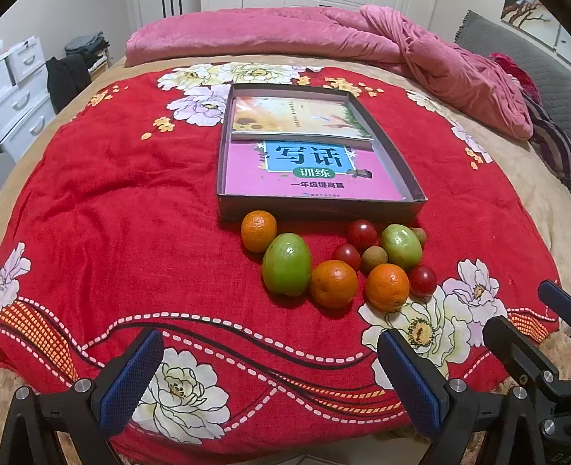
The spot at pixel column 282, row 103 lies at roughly 15.9 inches from the camera.
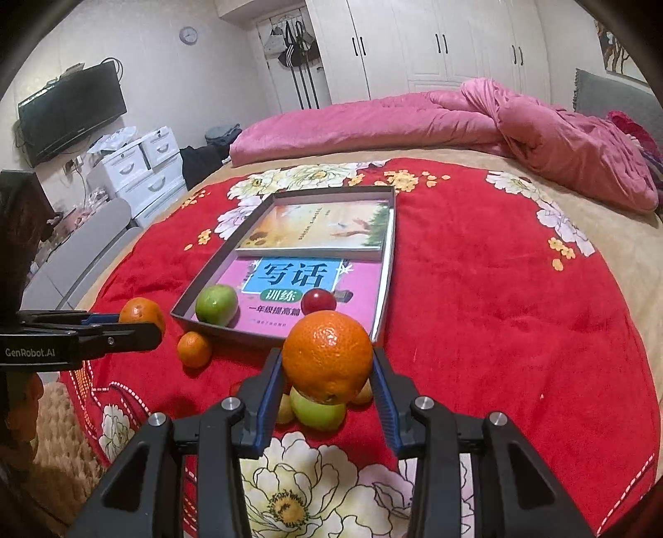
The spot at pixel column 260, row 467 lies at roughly 6.1 inches from the camera.
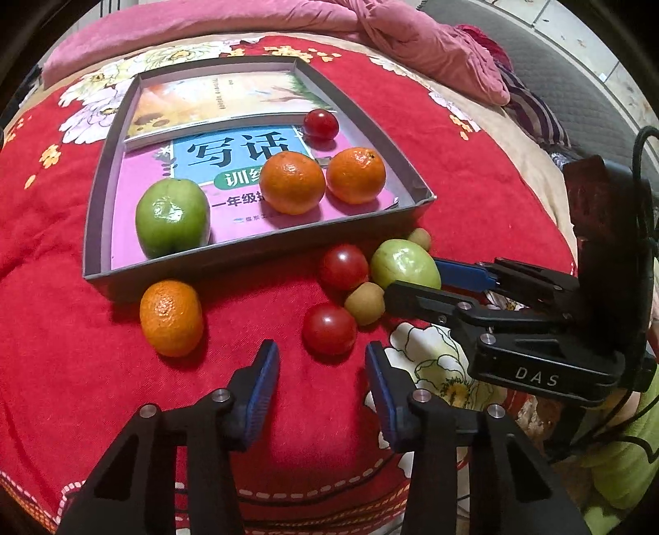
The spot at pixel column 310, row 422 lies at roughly 4.7 inches from the camera.
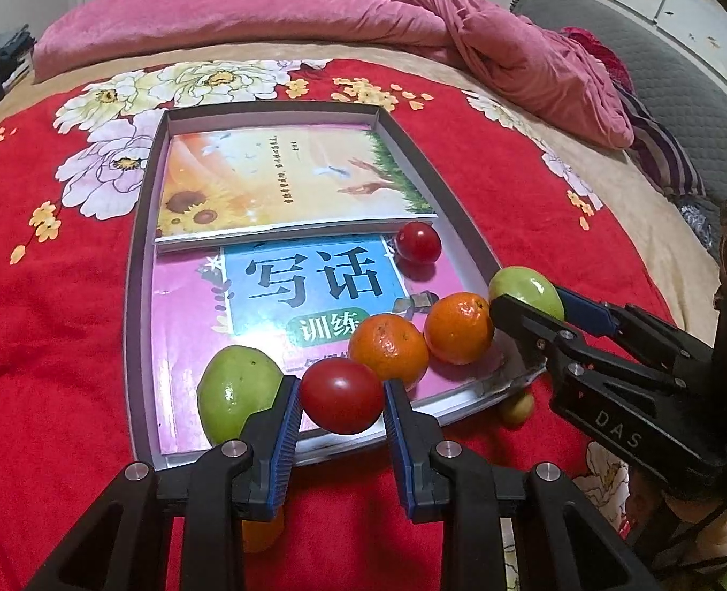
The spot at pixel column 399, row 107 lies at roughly 14.2 inches from the camera.
